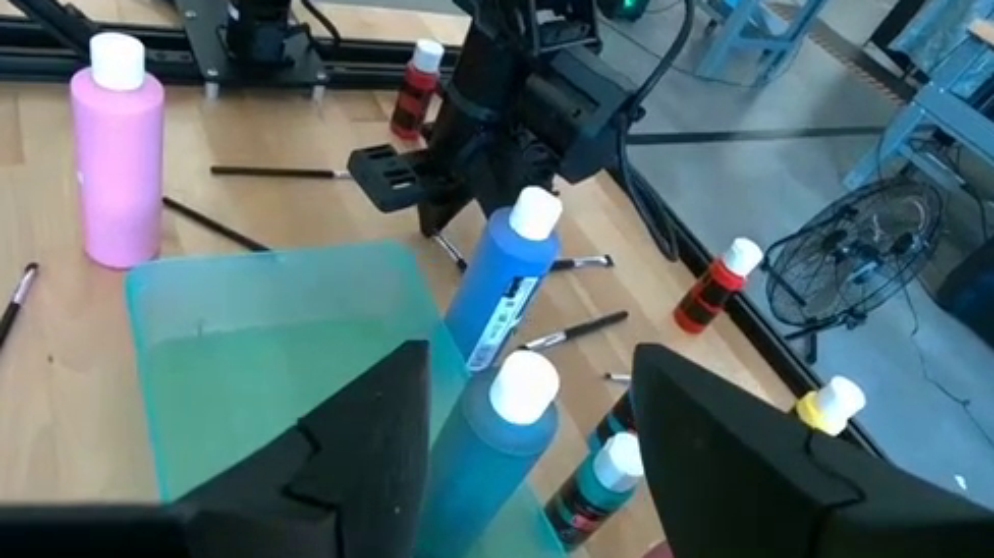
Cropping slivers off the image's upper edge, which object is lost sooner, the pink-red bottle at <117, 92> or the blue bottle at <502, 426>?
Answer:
the pink-red bottle
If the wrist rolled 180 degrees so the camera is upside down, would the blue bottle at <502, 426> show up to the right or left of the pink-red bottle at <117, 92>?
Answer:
left
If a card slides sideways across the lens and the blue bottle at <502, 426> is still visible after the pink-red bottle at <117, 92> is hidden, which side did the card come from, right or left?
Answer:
left
